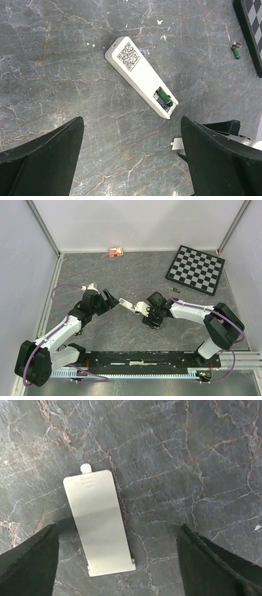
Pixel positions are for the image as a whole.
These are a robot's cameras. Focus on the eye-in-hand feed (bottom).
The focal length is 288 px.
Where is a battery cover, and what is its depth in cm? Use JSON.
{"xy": [99, 521], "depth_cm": 14.6}
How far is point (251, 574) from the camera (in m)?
0.083
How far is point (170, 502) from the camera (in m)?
0.145
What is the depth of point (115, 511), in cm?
14.4
